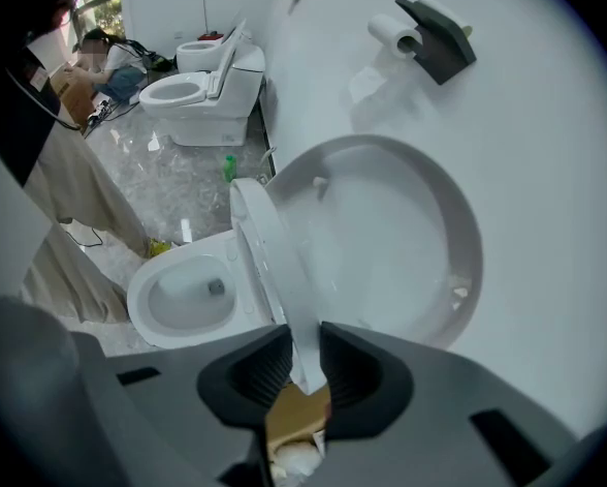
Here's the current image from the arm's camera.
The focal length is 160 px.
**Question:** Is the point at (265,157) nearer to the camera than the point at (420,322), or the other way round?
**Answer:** the point at (420,322)

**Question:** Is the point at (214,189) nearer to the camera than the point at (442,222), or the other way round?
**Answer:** the point at (442,222)

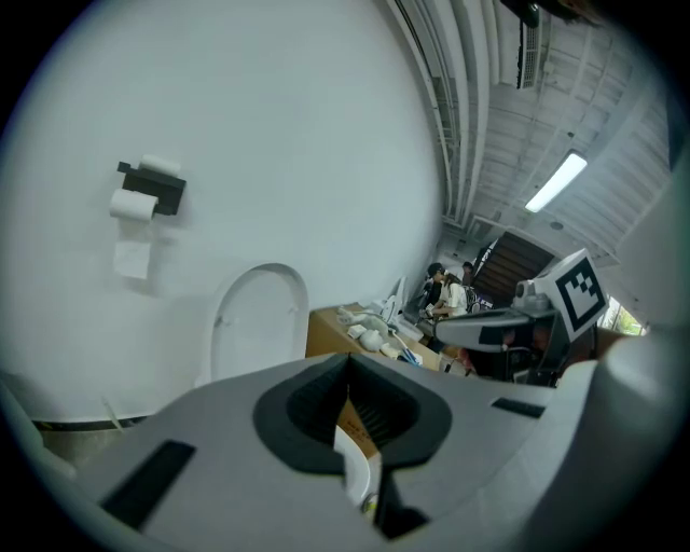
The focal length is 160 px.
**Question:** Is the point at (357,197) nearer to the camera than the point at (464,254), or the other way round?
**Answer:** the point at (357,197)

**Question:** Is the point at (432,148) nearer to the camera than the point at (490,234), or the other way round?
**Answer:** the point at (432,148)

